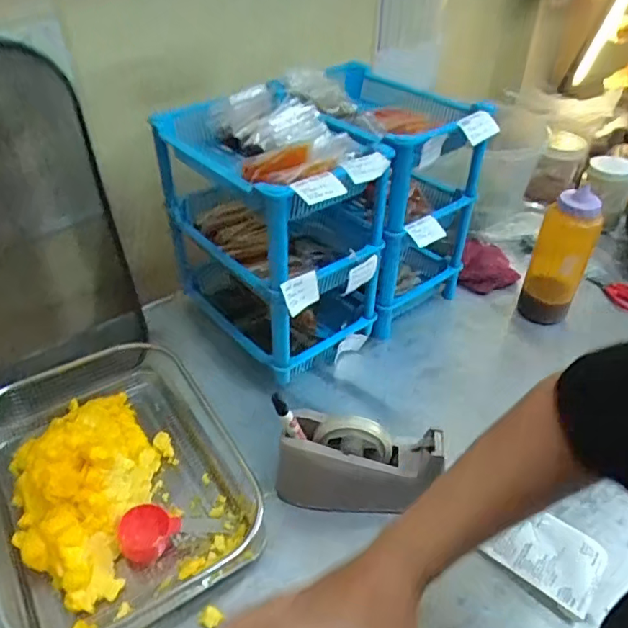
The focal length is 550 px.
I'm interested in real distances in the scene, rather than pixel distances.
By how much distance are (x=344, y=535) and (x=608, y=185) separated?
85.3cm

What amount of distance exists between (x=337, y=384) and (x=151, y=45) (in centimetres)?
71.3

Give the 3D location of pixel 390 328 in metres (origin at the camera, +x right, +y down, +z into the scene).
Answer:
(0.124, 0.024, 0.891)

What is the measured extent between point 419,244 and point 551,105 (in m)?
0.602

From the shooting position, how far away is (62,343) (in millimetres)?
1098

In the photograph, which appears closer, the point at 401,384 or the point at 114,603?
the point at 114,603

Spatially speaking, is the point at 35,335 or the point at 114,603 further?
the point at 35,335

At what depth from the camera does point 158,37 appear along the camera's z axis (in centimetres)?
98.7

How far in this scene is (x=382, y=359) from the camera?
0.875 metres

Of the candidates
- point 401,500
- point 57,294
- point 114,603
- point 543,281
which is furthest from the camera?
point 57,294

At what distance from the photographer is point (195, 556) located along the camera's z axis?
0.623 metres

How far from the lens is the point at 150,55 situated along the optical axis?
107.1 cm

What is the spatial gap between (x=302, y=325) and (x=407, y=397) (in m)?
0.210

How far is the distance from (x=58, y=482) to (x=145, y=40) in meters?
0.793

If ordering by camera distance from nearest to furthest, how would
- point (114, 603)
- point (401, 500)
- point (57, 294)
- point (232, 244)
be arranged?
point (114, 603)
point (401, 500)
point (232, 244)
point (57, 294)

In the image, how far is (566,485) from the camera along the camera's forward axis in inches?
17.59

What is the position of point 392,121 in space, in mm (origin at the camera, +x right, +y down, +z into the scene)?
(124, -306, 881)

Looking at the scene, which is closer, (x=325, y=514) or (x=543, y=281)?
(x=325, y=514)

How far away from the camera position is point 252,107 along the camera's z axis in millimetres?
778

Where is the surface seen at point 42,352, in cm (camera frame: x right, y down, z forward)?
(-53.8, 7.6, 109.7)

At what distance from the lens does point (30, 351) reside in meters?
1.106

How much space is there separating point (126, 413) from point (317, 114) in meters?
0.470

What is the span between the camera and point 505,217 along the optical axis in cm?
102.5
